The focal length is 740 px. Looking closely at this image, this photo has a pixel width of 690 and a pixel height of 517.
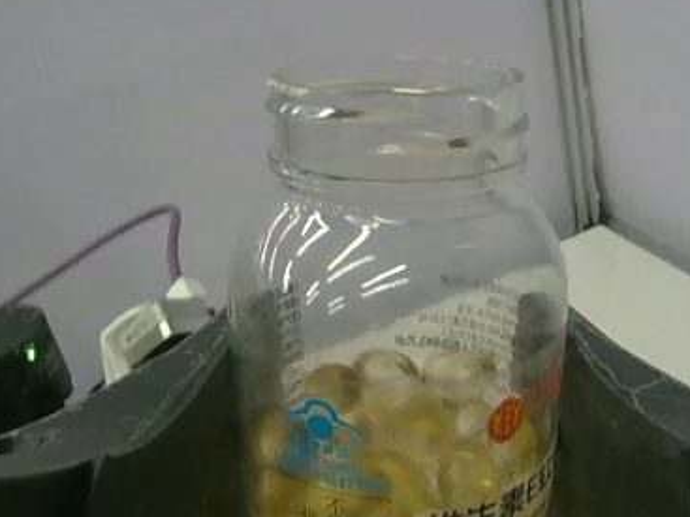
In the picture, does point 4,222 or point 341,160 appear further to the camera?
point 4,222

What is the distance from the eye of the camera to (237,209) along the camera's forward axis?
91.9 centimetres

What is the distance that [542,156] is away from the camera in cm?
103.3

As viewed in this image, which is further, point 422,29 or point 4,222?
point 422,29

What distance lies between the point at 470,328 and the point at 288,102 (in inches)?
1.53

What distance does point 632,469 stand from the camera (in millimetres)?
77

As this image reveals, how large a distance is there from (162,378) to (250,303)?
16 millimetres

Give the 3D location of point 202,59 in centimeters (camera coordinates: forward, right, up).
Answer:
(83.8, -16.1, 22.6)

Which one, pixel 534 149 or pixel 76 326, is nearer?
pixel 76 326

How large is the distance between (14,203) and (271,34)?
13.47 inches

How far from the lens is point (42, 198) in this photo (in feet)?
2.762

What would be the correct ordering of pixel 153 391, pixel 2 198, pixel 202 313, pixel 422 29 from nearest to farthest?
1. pixel 153 391
2. pixel 202 313
3. pixel 2 198
4. pixel 422 29

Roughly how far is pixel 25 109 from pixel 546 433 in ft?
2.643

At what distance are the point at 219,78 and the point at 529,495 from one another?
80.4cm

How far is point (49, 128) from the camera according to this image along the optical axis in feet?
2.677

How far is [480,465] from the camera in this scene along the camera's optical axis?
9.8 cm

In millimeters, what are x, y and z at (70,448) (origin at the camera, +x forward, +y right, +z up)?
(76, -27, -19)

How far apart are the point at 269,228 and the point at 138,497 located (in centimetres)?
4.5

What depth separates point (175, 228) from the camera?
90.3cm

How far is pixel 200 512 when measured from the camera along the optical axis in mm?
94

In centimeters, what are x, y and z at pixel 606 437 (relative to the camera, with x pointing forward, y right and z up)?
(8.8, 3.2, -2.2)

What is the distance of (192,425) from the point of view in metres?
0.091

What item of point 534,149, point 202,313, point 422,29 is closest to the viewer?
point 202,313
